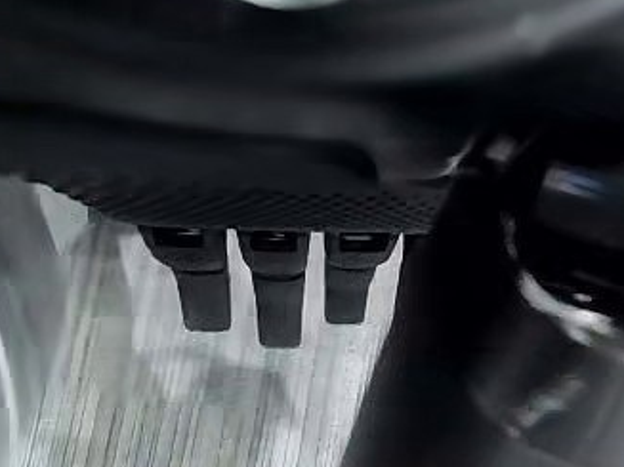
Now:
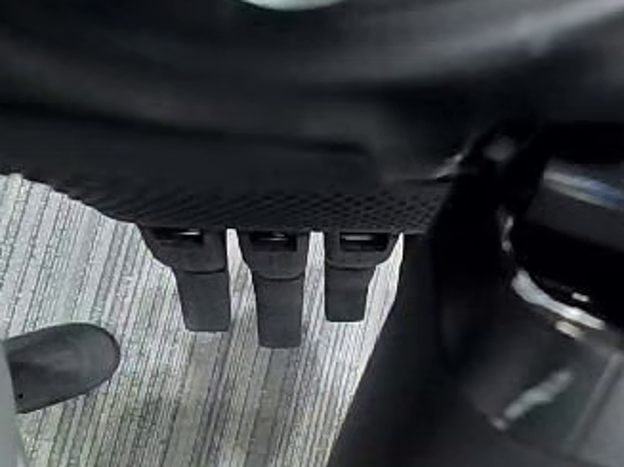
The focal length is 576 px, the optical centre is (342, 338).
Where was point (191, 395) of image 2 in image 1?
hidden
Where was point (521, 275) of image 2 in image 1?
on the gripper
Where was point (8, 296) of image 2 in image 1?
hidden
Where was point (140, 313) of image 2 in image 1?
hidden
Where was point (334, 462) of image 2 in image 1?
on the gripper
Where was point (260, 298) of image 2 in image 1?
on the gripper
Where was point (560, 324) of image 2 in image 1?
on the gripper
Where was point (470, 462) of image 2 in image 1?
on the gripper
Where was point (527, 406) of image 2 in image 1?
on the gripper
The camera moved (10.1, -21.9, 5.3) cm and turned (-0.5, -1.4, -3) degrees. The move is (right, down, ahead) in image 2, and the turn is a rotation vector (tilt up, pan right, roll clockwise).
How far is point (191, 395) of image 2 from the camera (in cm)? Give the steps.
Same point in image 1: hidden, so can't triangulate
Estimated depth ≈ 56.3 cm
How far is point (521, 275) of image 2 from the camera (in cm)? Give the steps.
Same point in image 1: it moves with the camera, so can't triangulate
Estimated depth ≈ 5.5 cm
